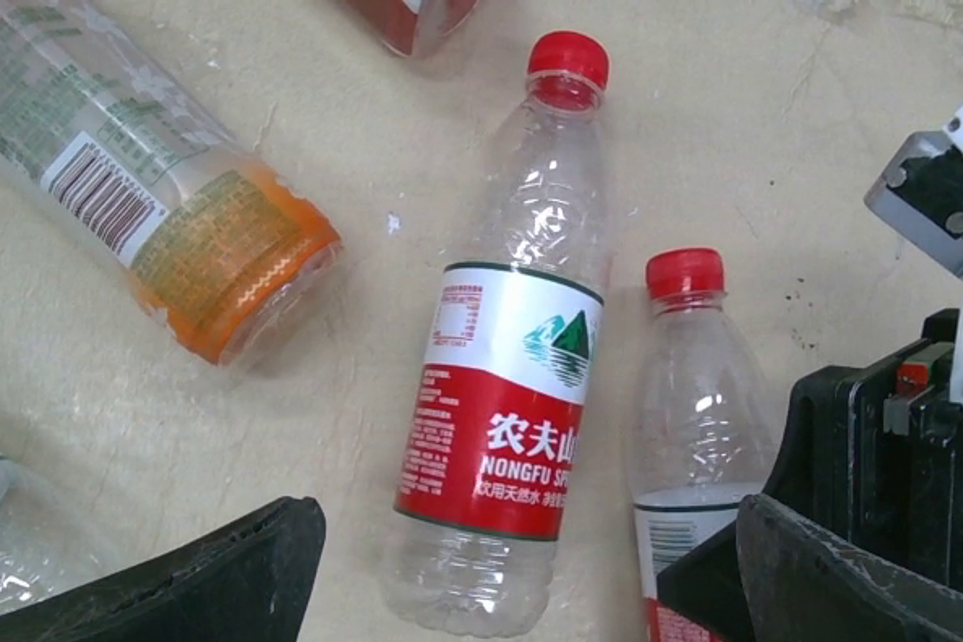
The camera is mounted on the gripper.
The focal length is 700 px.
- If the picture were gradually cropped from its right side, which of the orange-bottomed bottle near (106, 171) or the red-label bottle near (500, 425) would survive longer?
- the orange-bottomed bottle
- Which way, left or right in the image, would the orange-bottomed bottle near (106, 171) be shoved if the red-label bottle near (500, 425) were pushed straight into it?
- left
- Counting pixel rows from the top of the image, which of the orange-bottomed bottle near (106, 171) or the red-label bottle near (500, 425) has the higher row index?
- the red-label bottle
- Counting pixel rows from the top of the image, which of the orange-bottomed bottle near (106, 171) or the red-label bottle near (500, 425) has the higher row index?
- the red-label bottle
